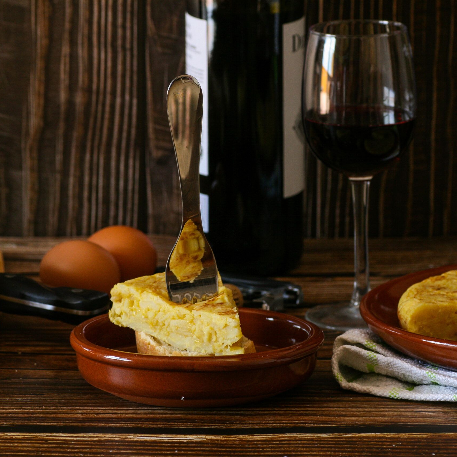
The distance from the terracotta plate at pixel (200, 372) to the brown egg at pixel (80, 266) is 25.2 cm.
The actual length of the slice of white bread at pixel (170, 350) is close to 6.9 cm.
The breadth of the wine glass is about 7.1 cm.
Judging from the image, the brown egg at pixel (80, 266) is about 5.9 cm long.
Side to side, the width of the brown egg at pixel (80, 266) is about 3.5 cm.
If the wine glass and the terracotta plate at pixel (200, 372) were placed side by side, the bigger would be the wine glass.
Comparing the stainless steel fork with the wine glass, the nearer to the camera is the stainless steel fork.
